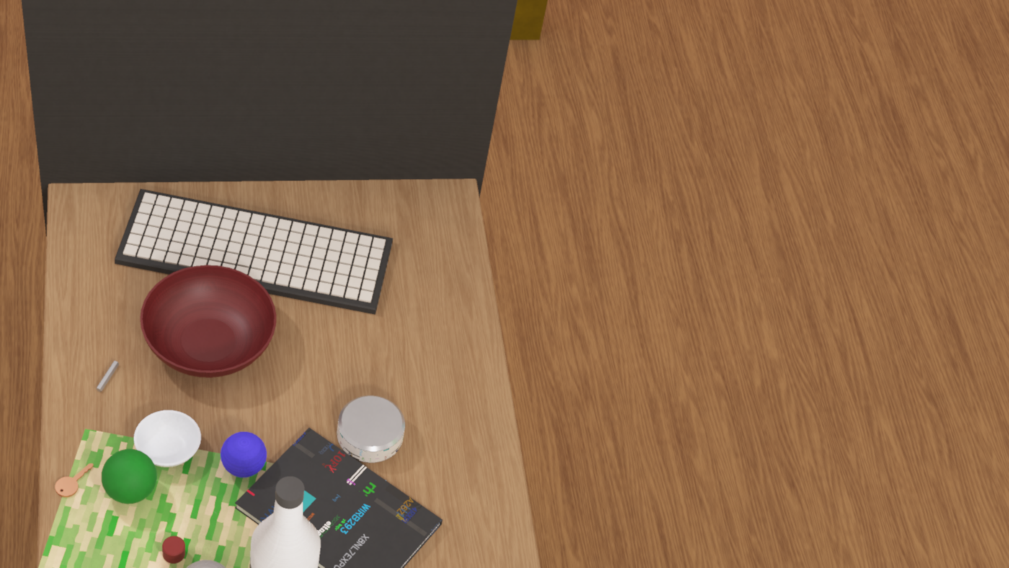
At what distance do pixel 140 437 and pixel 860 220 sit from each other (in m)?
1.870

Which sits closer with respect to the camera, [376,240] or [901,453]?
[376,240]

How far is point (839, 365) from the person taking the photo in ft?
10.999

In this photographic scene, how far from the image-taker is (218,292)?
2.335 meters

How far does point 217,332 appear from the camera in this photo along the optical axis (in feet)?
7.595

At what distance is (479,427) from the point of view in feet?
7.491

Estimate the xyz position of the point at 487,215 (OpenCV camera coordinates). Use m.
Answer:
(-0.033, -0.136, 3.466)

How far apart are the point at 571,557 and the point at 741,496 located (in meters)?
0.347

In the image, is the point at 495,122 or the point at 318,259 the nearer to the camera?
the point at 318,259

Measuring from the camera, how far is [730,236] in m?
3.520

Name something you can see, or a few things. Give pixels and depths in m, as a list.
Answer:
- ball (243, 454): 2.148 m
- bowl (168, 437): 2.204 m

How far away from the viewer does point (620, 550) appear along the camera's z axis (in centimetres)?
303.4

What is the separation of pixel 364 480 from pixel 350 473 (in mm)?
20

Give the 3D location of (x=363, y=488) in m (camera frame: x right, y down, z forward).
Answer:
(-0.176, 0.255, 2.188)

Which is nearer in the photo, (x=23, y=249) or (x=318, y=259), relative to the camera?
(x=318, y=259)

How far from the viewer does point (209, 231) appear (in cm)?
240.1

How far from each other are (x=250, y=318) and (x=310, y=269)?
0.115 metres

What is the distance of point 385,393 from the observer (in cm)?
229.7
